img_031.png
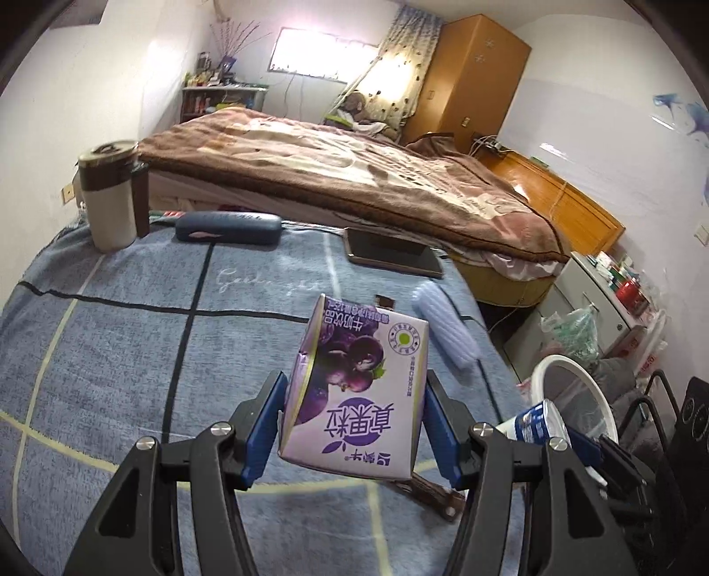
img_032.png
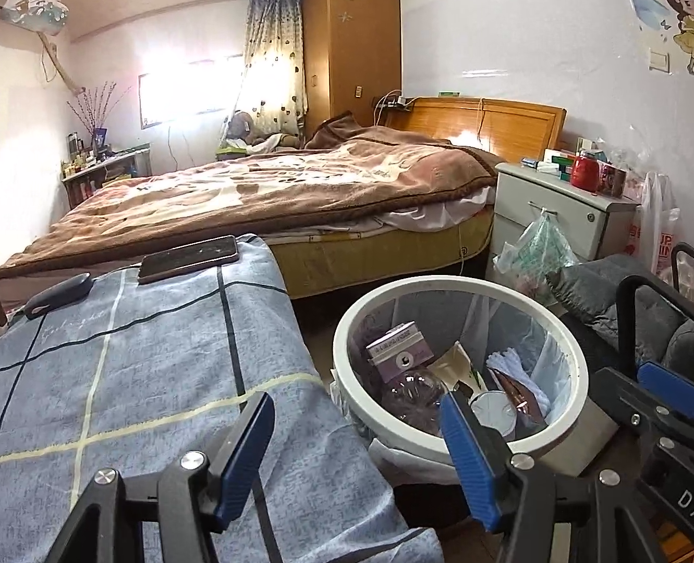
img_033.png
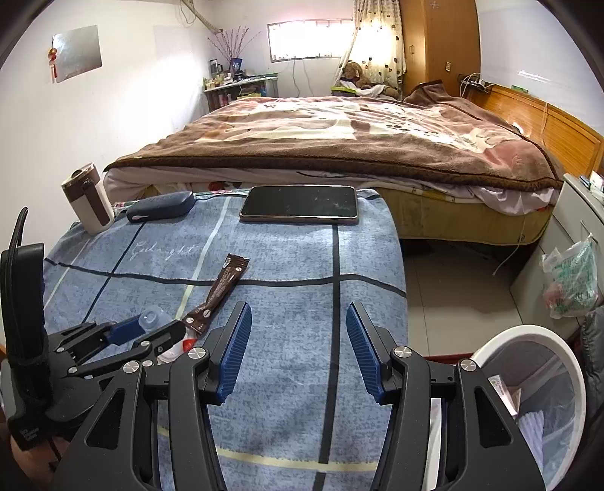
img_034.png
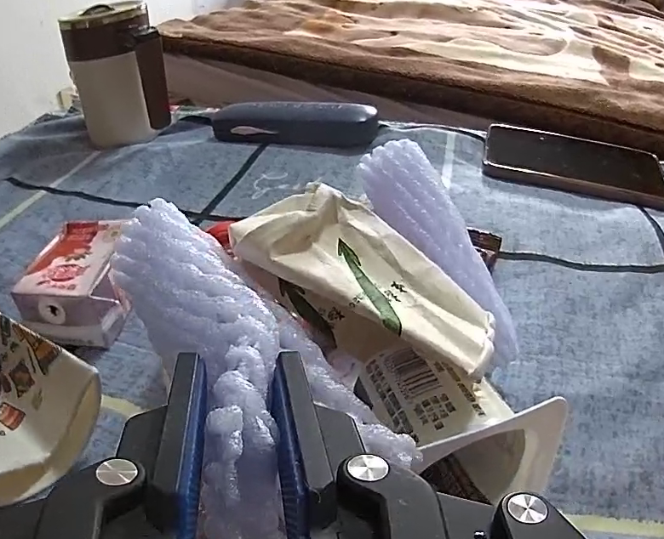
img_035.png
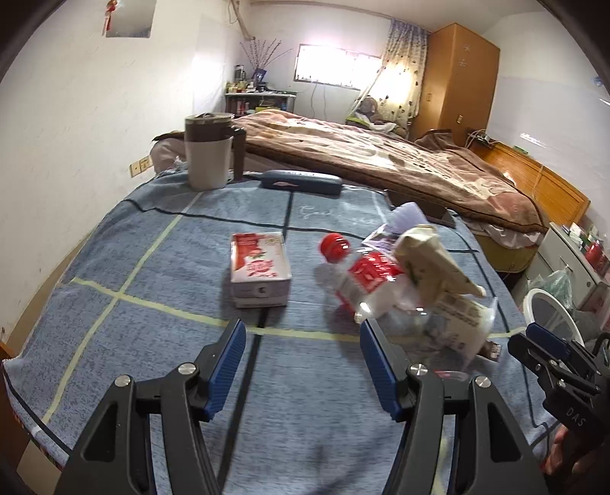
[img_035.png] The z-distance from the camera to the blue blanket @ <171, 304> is 194 mm.
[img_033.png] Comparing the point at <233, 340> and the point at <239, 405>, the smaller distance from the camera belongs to the point at <233, 340>.
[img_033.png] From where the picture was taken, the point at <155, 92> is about 1292 mm away.
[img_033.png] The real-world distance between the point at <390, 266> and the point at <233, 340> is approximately 191 mm.
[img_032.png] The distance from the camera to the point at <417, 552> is 108 mm.
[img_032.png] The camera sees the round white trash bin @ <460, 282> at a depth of 364 mm.
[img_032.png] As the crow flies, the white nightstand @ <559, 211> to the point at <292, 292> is 750 mm.
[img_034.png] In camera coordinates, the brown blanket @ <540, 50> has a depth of 934 mm.
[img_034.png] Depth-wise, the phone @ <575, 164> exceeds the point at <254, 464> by 275 mm.
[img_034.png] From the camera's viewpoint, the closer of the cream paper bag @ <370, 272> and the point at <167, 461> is the point at <167, 461>.
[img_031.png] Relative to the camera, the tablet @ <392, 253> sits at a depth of 400 mm.
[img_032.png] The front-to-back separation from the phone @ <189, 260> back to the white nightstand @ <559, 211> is 271 mm.
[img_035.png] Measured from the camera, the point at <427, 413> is 52 mm away.
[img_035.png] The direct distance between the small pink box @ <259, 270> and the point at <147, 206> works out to 245 mm.
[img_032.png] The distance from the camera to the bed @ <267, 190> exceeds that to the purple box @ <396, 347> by 766 mm.
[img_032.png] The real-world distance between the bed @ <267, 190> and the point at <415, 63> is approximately 1627 mm.
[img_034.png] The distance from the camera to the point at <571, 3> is 1521 mm.
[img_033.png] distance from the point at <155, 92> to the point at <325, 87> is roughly 1757 mm
